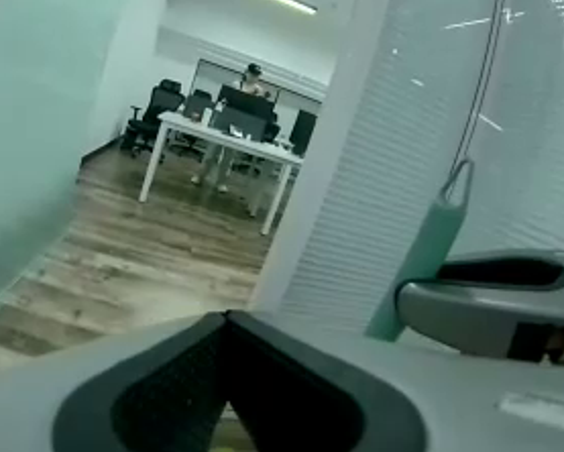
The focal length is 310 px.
**Question:** At what distance from the camera does the spot at pixel 165,33 appear?
[1] 500.9 inches
[2] 144.2 inches
[3] 268.7 inches
**Answer:** 2

**Question:** At what distance from the camera does the spot at pixel 39,37 appear?
[1] 25.7 inches
[2] 13.1 inches
[3] 50.4 inches
[4] 98.9 inches
**Answer:** 1

**Question:** At what distance from the camera does the spot at pixel 15,41 appear?
[1] 6.9 inches
[2] 21.7 inches
[3] 12.2 inches
**Answer:** 2

**Question:** At what distance from the camera does the spot at pixel 487,113 appear?
[1] 14.1 inches
[2] 47.4 inches
[3] 31.7 inches
[4] 21.2 inches
**Answer:** 3

**Question:** At what distance from the camera does the spot at pixel 328,271 appear?
[1] 34.9 inches
[2] 16.3 inches
**Answer:** 1

**Question:** At what distance from the camera does the spot at pixel 341,1 appear?
[1] 84.3 inches
[2] 46.2 inches
[3] 153.8 inches
[4] 25.3 inches
**Answer:** 3

